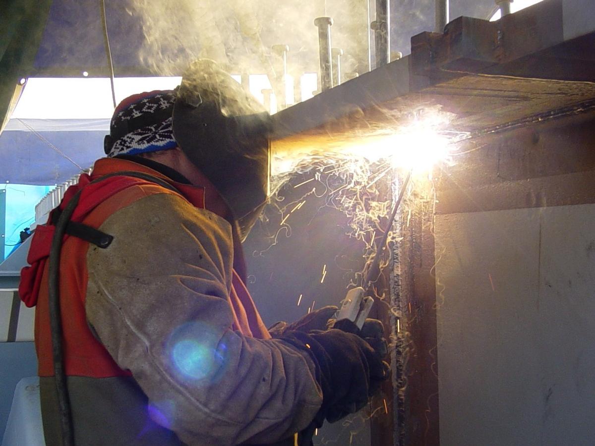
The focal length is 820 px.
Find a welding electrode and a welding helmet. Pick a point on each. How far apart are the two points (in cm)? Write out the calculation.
Welding electrode: pixel (357, 294), depth ≈ 164.3 cm
Welding helmet: pixel (225, 138), depth ≈ 142.3 cm
Gap across the image ≈ 38.0 cm
Depth gap = 164.3 - 142.3 = 22.0 cm
Total distance = √(gap across the image² + depth gap²) = √(38.0² + 22.0²) = 43.9 cm
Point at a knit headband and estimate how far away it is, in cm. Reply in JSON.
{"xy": [142, 124], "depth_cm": 137.9}
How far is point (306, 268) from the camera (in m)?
2.288
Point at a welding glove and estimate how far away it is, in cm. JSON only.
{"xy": [340, 369], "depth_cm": 137.9}
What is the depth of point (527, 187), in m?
1.576
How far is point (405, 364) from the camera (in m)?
1.901
